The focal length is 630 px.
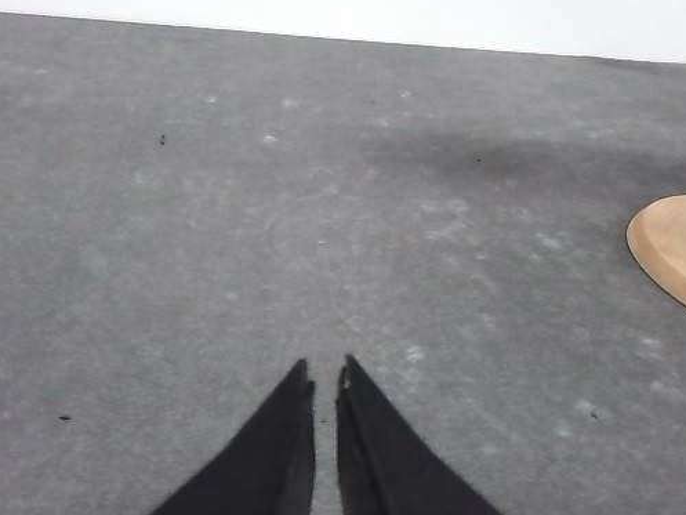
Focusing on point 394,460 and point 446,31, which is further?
point 446,31

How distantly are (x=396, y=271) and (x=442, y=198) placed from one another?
0.10 meters

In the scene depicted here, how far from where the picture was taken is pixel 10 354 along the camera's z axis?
269 mm

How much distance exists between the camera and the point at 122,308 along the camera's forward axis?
0.983 feet

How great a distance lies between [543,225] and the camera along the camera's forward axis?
41.2cm

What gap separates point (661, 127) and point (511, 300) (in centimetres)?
34.4

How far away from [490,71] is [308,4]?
212mm

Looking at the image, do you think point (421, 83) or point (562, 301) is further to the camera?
point (421, 83)

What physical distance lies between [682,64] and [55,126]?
2.326 ft

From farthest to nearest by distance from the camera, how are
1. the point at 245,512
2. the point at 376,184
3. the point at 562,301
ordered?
the point at 376,184
the point at 562,301
the point at 245,512

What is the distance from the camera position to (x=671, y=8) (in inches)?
28.70

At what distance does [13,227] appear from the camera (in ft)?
1.12

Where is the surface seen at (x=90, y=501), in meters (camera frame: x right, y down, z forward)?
(-0.087, 0.084, 0.220)

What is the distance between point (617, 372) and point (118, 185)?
30.1cm

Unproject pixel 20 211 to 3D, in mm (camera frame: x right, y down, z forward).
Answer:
(-184, -26, 354)

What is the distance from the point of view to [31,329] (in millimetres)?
282

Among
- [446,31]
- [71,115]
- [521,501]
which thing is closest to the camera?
[521,501]

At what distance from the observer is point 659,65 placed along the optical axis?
0.75m

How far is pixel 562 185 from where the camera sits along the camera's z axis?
461 mm

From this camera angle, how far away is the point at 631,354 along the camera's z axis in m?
0.32

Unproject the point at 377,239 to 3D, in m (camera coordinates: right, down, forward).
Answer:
(0.021, -0.011, 0.377)

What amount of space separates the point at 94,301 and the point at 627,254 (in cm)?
31.0

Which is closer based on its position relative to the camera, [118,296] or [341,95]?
[118,296]
